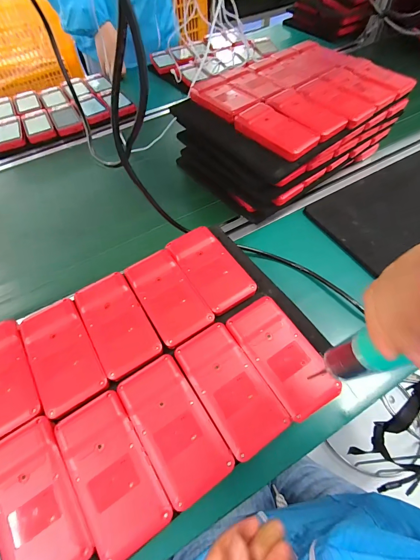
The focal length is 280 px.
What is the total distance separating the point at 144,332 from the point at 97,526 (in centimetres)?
16.5

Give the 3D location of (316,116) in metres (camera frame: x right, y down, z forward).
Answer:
(0.165, -0.254, 0.439)

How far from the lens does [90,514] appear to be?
233 millimetres

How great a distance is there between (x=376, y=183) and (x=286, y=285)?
302 millimetres

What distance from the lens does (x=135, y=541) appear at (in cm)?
22.7

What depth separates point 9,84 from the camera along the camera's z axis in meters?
1.336

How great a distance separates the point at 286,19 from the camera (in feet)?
3.570

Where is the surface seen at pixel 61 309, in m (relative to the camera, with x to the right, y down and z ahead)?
(-0.172, 0.034, 0.329)

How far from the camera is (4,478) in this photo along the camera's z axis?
24.1 centimetres

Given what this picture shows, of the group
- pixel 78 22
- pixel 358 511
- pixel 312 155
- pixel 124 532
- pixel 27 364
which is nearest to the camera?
pixel 124 532

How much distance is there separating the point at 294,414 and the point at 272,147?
0.351 m

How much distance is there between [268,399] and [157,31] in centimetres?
121.7

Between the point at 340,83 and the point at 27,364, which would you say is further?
the point at 340,83

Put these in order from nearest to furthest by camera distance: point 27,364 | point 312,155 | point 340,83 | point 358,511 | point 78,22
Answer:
1. point 27,364
2. point 358,511
3. point 312,155
4. point 340,83
5. point 78,22

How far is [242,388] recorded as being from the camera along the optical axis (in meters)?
0.278

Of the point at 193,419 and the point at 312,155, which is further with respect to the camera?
the point at 312,155

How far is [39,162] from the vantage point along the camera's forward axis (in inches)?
27.38

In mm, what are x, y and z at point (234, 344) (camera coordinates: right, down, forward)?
(25, 68, 298)

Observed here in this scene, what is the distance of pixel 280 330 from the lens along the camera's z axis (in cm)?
30.3

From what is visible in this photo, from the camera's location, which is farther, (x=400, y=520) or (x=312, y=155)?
(x=312, y=155)

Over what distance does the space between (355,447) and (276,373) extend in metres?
0.817

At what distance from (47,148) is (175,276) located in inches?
23.33

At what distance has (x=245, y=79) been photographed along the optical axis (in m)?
0.512
